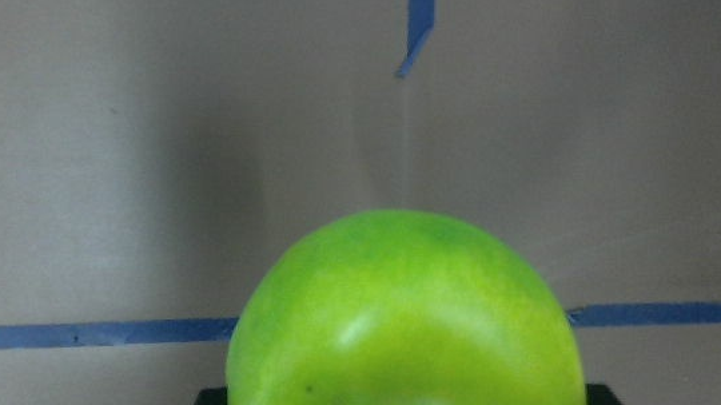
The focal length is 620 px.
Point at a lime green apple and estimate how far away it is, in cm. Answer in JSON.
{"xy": [403, 360], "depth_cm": 13.0}
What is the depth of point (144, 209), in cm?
23.8
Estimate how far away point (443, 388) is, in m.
0.130
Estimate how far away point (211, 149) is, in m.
0.234
